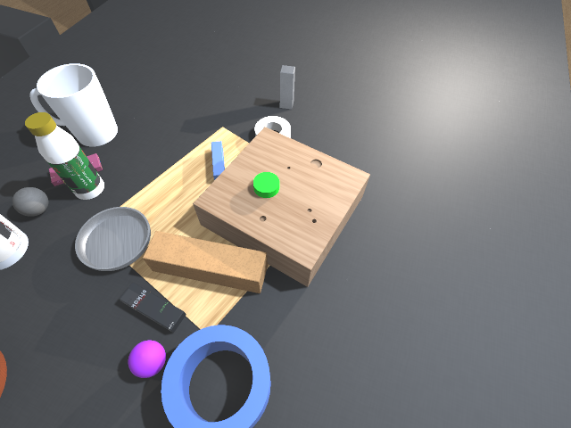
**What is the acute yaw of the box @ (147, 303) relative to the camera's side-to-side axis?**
About 28°

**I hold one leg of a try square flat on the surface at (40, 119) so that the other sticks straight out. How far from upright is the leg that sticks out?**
About 0°

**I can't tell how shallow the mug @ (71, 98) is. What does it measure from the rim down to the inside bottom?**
About 10.5 cm

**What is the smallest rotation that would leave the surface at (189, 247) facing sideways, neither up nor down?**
About 90°

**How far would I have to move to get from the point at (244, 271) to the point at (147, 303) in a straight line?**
About 12.8 cm

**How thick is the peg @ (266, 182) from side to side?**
About 3.6 cm

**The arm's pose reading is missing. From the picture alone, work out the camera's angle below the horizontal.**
About 57°

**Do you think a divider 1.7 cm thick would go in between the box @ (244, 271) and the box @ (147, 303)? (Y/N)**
Y

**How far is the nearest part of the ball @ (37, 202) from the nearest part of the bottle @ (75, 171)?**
About 3.2 cm

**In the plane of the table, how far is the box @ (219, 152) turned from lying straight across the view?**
About 81°

